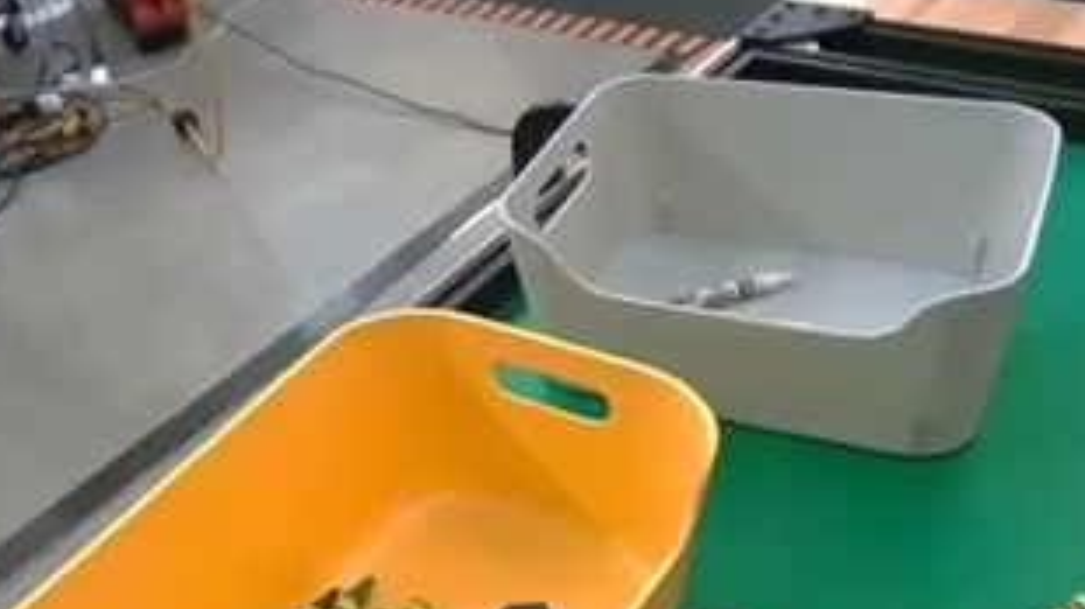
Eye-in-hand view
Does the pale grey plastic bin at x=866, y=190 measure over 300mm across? no
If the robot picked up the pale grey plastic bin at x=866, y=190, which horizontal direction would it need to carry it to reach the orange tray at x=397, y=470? left
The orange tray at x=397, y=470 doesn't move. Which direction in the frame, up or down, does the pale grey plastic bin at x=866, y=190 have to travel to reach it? down
